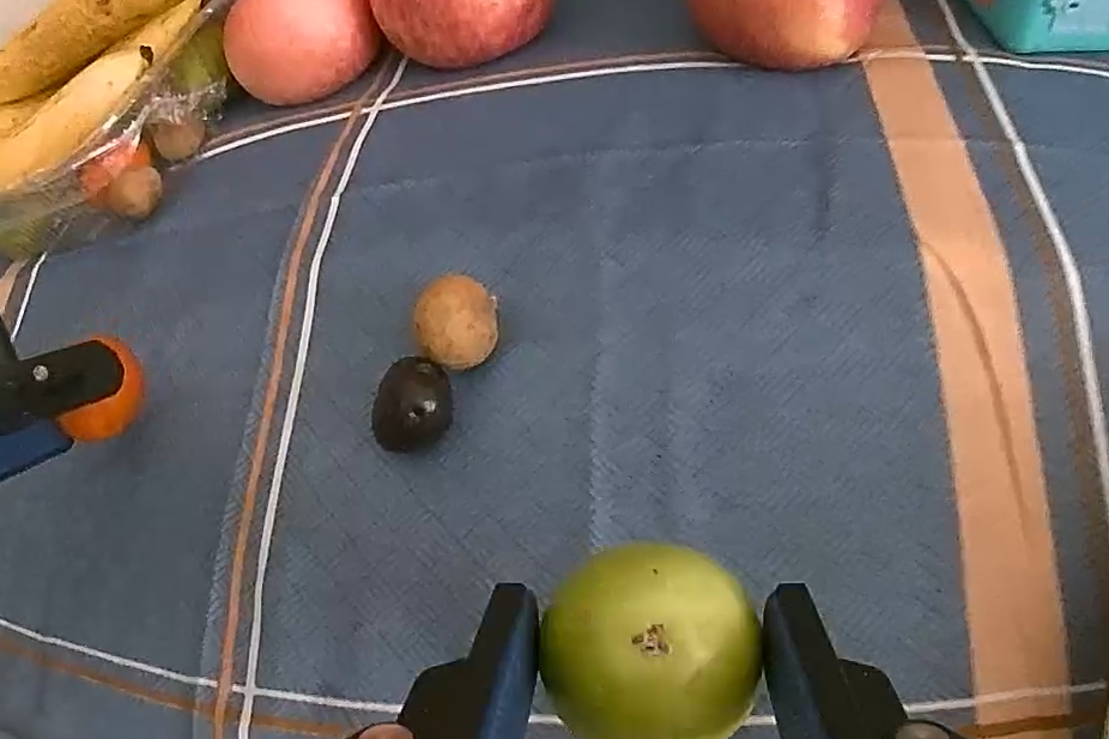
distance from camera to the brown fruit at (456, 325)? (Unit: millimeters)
196 mm.
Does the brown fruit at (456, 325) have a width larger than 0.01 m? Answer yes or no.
Yes
